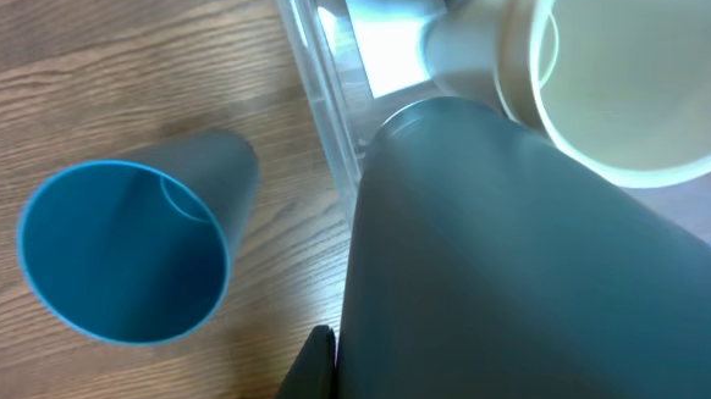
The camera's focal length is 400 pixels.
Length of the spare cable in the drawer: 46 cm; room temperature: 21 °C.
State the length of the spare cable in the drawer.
46 cm

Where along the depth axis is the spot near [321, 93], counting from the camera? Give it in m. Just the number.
0.19

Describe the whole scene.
A close-up view looks down on a brown wooden surface with a blue cup on the left and a pale cup at the upper right. A large, dark blue-grey rounded object fills much of the lower right, in front of a clear plastic item with a bright reflection.

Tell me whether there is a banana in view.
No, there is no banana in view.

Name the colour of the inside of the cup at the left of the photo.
Blue

